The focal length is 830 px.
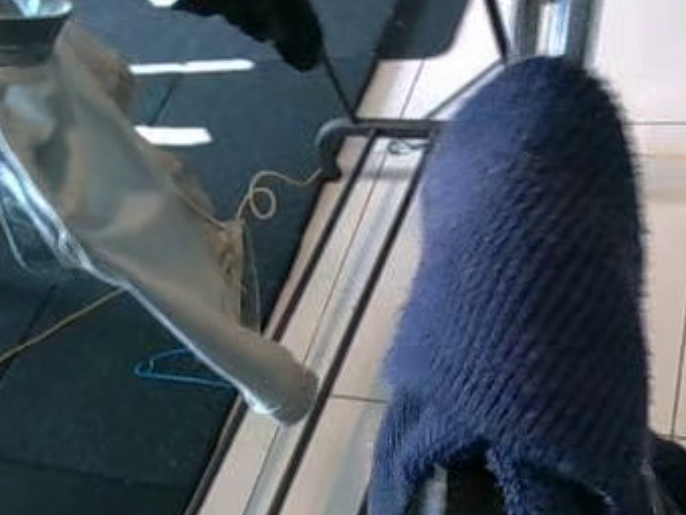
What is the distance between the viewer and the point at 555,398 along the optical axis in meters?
0.07

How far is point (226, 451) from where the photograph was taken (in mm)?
1268

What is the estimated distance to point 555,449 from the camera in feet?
0.23

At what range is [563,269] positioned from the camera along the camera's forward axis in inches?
3.02

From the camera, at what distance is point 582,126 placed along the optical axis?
0.09 m

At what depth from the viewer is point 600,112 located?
9.0cm

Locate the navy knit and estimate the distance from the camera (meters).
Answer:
(525, 273), 0.077 meters
